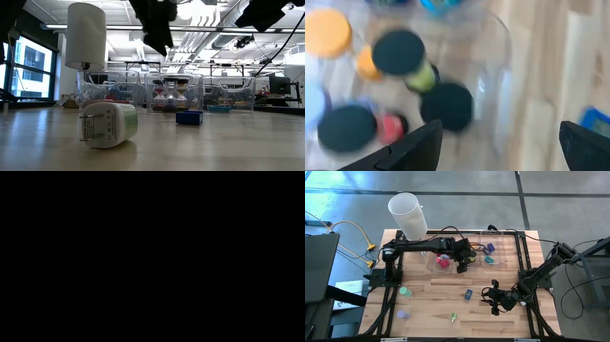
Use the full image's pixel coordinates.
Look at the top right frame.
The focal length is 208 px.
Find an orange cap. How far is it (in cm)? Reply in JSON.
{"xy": [324, 29], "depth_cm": 17.9}
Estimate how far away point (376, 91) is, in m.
0.275
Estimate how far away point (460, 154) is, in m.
0.268
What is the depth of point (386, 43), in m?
0.179
